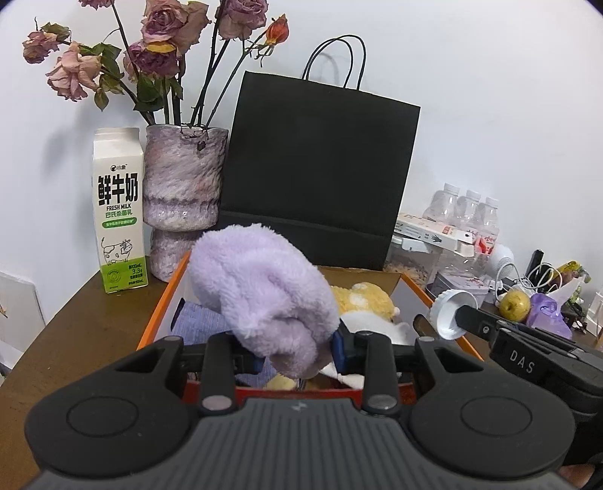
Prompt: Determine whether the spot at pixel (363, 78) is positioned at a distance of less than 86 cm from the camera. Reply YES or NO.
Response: YES

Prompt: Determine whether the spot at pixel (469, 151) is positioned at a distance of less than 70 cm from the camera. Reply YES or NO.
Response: YES

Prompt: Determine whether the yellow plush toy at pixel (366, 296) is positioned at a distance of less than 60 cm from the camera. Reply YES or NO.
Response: YES

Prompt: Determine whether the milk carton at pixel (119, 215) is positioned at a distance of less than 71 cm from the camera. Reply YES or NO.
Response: YES

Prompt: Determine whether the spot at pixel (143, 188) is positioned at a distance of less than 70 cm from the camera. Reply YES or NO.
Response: YES

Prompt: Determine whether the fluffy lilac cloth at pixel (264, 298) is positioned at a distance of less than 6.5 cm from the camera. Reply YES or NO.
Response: NO

